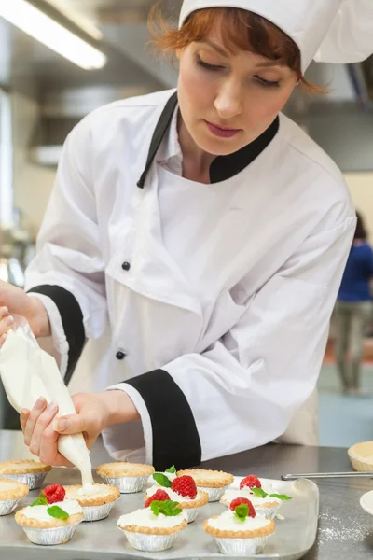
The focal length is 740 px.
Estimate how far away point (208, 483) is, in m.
1.174
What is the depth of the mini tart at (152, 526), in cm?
94.8
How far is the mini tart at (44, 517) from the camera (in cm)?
95.1
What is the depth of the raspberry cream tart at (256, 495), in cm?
109.0
